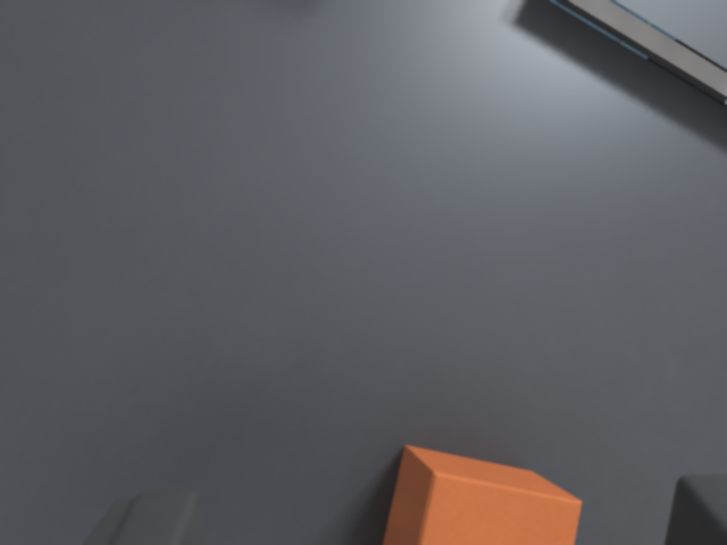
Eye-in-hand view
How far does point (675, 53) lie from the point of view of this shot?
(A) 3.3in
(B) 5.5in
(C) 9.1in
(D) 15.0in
(B) 5.5in
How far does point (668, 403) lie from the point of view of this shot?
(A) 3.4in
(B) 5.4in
(B) 5.4in
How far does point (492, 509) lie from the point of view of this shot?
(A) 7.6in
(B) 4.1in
(B) 4.1in
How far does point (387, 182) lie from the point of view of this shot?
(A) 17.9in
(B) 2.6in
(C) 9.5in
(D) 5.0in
(D) 5.0in
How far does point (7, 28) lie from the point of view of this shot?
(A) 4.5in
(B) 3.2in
(A) 4.5in
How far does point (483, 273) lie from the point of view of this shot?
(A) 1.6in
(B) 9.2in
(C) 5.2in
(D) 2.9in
(C) 5.2in
